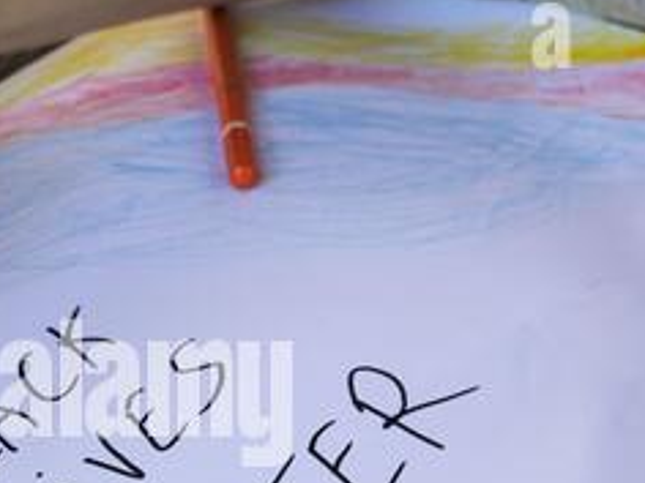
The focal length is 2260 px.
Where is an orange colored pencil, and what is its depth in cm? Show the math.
Location: (230, 99)
Opposite edges: (214, 9), (247, 186)
Size in pixels = sqrt((247 - 214)**2 + (186 - 9)**2) = 180 px
Actual size ~ 5.7 cm
Depth = focal length * actual size / size in pixels = 2260 * 5.7 / 180 = 71.6 cm
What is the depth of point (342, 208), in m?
0.677
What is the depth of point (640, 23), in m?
0.731
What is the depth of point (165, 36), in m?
0.752
